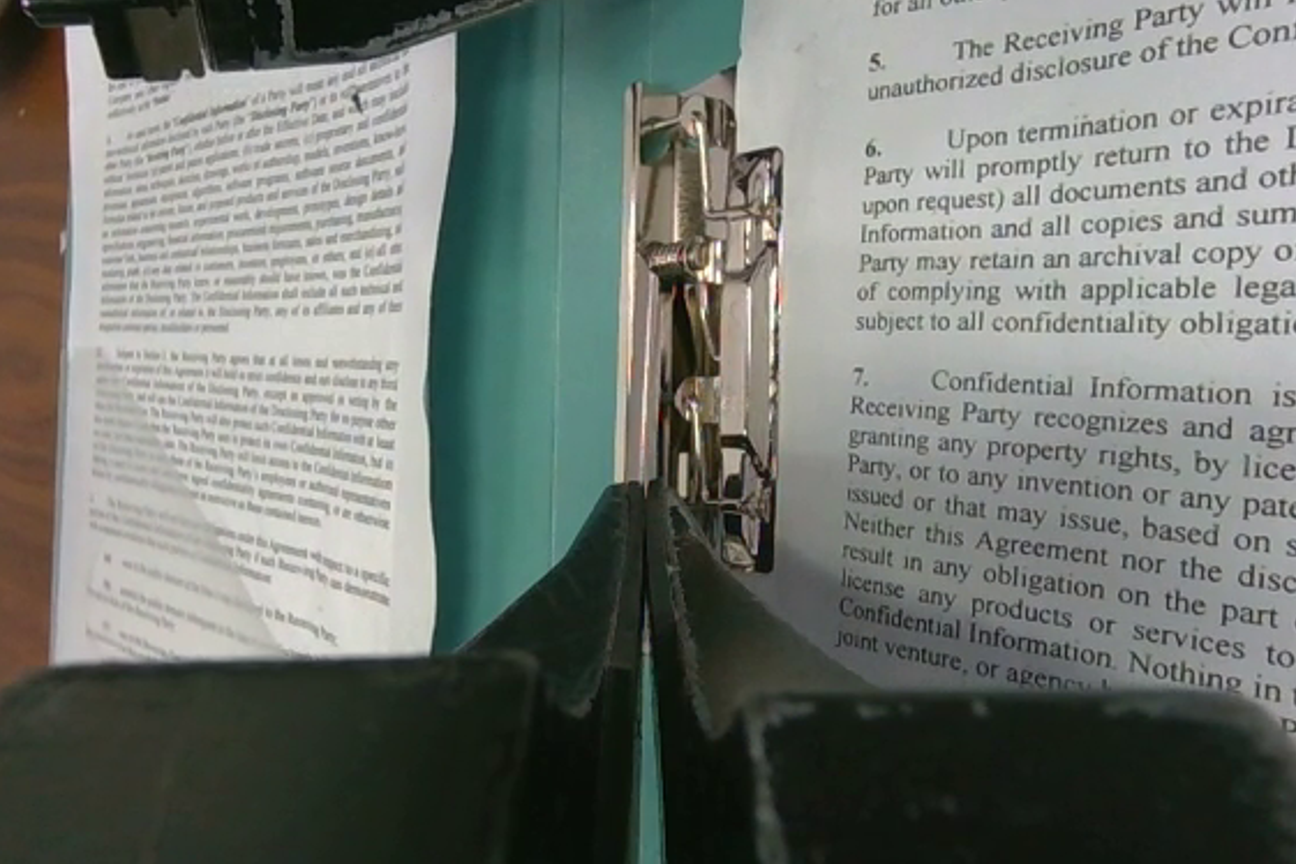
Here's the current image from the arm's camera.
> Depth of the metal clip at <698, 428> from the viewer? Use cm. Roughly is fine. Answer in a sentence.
The metal clip at <698, 428> is at a depth of 14 centimeters.
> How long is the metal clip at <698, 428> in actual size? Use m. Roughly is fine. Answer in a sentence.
Along its longest axis, the metal clip at <698, 428> measures 0.07 meters.
